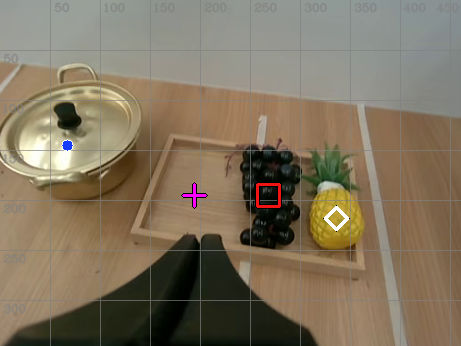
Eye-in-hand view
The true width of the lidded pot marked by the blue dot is 17 cm.
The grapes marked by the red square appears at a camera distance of 37 cm.
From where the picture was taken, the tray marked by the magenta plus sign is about 42 cm away.
